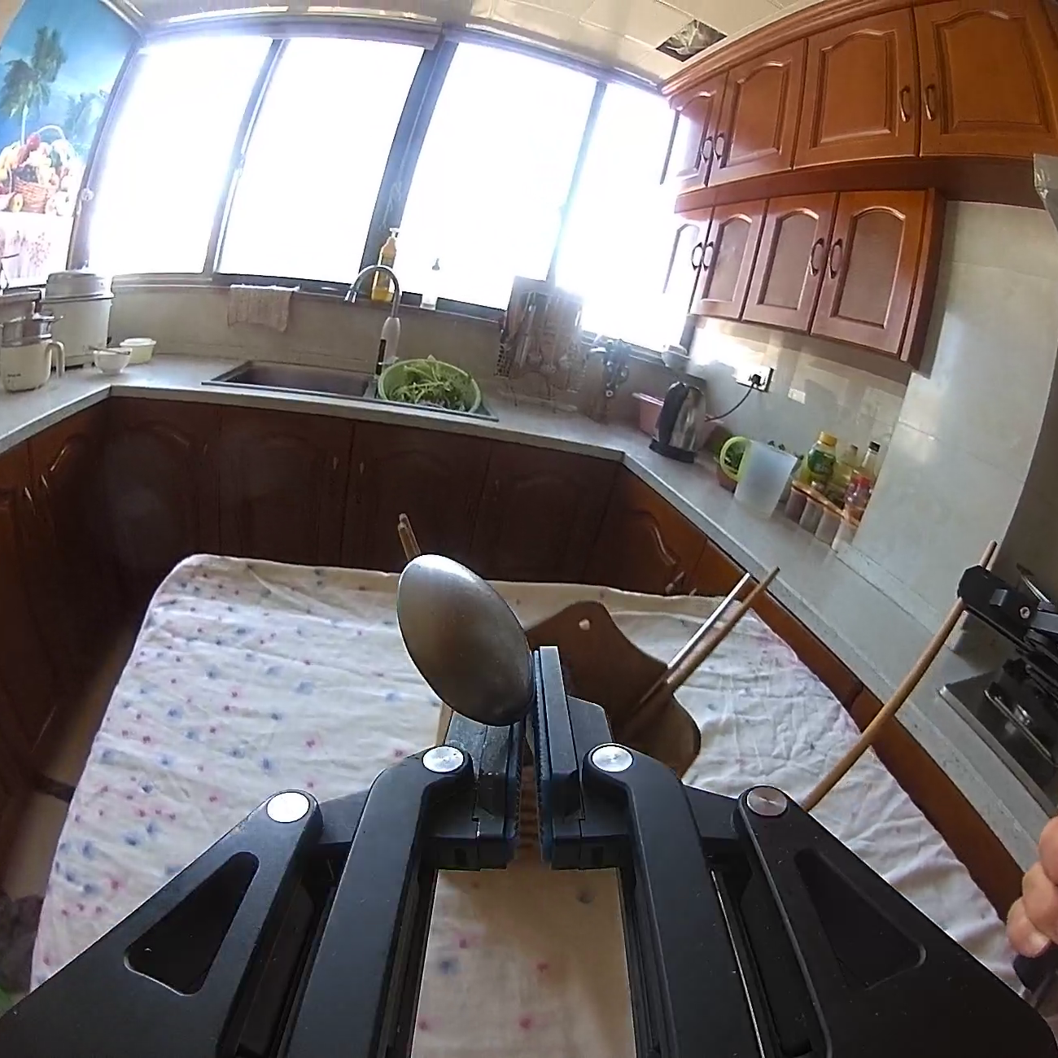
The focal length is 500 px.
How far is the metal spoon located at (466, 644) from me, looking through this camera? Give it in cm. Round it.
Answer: Around 8 cm.
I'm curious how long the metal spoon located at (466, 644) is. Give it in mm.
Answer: 35 mm, roughly.
